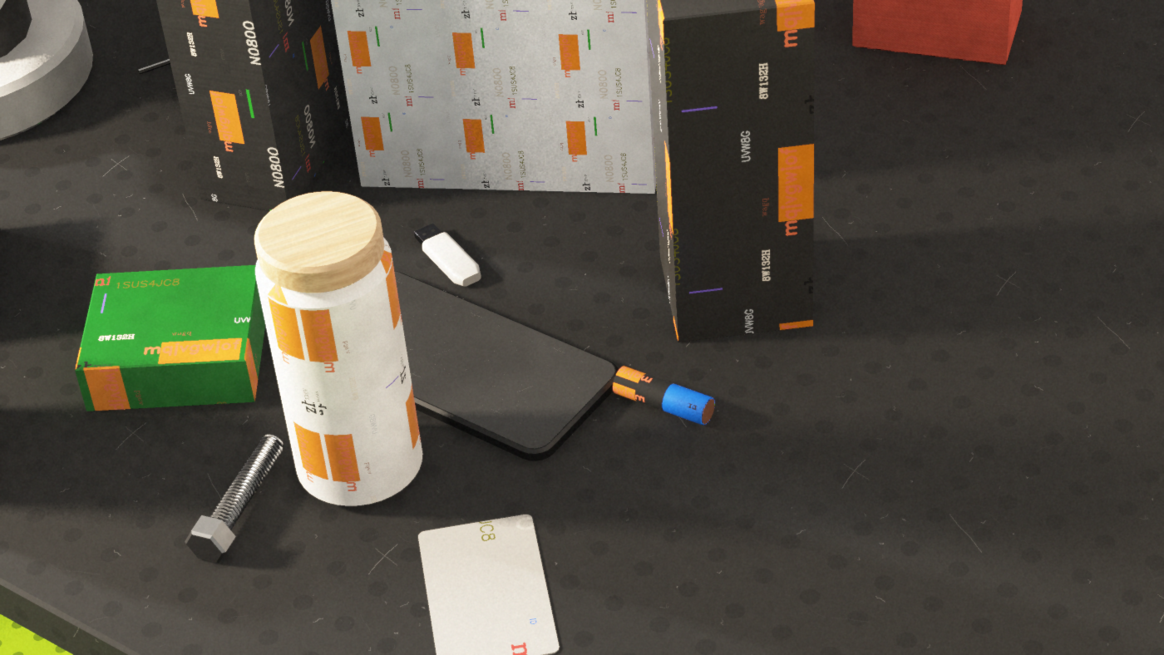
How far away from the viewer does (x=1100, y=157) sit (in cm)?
124.8

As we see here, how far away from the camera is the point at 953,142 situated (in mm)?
1267

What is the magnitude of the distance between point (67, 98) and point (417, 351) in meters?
0.323

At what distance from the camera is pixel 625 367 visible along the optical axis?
3.697 feet

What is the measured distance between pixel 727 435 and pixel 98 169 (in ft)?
1.374

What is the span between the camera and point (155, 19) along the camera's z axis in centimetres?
140.9

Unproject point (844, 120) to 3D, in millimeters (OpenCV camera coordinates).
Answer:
(148, -117, 1288)

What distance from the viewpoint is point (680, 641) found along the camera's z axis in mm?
1012

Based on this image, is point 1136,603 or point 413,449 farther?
point 413,449

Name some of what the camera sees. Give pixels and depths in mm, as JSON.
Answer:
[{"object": "plug", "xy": [448, 255], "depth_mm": 1209}, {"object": "phone", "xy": [496, 372], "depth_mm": 1138}]

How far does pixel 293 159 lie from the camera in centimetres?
124.9

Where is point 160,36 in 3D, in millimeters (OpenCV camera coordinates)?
(-257, -177, 1394)

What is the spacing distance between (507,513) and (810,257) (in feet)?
0.652

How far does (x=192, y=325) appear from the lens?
1.147m

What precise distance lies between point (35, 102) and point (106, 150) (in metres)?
0.053

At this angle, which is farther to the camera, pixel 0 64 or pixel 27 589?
pixel 0 64

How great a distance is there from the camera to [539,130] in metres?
1.229
